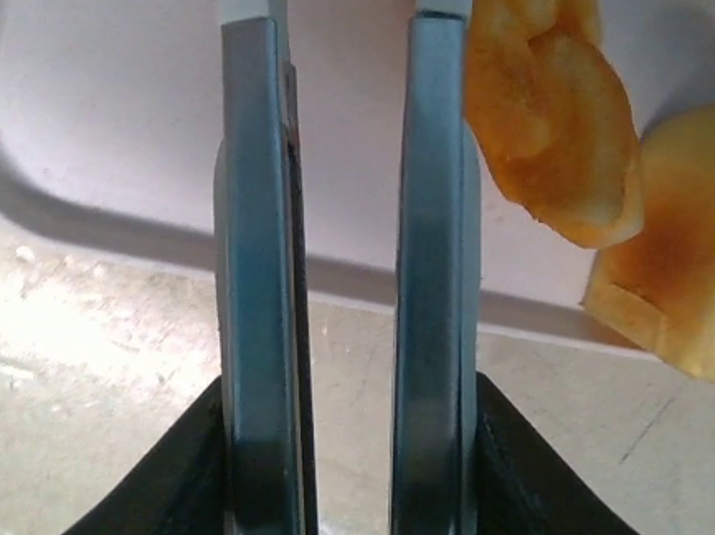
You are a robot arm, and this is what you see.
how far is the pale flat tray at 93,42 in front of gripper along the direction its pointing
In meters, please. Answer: It's 0.082 m.
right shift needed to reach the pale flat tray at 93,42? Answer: No.
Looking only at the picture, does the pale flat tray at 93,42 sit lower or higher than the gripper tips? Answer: The pale flat tray at 93,42 is higher in the picture.
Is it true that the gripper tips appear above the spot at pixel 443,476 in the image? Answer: Yes.
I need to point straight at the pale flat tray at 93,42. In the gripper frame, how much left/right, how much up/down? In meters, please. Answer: It's 0.062 m to the left and 0.032 m up.
